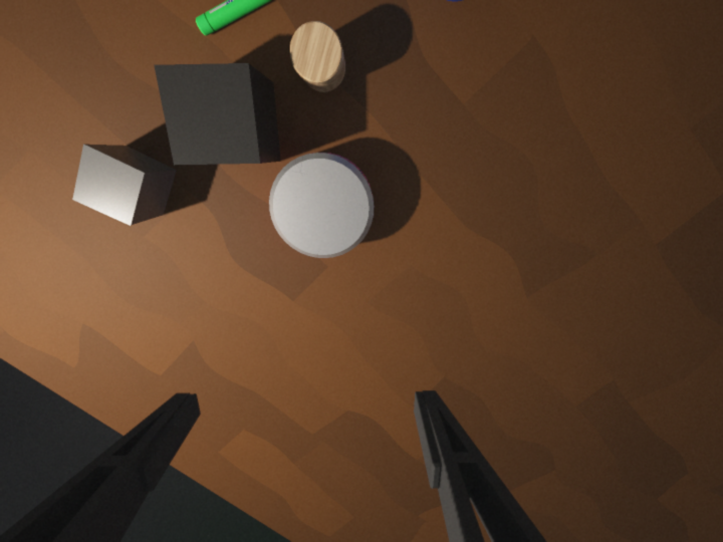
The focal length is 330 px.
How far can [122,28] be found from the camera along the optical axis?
250 millimetres

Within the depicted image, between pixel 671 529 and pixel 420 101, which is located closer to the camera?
pixel 420 101

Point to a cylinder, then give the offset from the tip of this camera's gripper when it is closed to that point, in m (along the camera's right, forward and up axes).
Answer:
[318, 55], offset (-0.013, 0.123, 0.185)

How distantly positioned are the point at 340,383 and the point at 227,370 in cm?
12.5

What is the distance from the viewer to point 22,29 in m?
0.250

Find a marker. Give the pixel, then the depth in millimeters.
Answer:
(226, 14), 237 millimeters

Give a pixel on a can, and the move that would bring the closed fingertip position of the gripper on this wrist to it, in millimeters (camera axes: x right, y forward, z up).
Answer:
(321, 205), offset (-15, 163, 92)

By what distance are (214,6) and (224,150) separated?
0.391 feet

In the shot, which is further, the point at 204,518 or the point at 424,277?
the point at 204,518

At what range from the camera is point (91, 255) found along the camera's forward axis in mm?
312

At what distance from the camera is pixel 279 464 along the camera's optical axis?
40.4cm

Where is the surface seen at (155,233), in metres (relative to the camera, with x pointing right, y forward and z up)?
(-0.193, 0.305, 0.035)

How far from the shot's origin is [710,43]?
0.250m

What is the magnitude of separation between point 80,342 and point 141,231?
152mm

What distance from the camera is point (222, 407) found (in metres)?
0.374

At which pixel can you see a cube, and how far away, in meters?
(219, 113), 0.215 meters

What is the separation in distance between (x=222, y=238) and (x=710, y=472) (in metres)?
0.638

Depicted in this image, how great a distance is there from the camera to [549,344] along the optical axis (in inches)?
13.50

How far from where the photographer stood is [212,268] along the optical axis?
12.45 inches

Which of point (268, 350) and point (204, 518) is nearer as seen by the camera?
point (268, 350)

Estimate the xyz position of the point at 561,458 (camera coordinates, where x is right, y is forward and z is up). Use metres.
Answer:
(0.245, 0.398, -0.229)
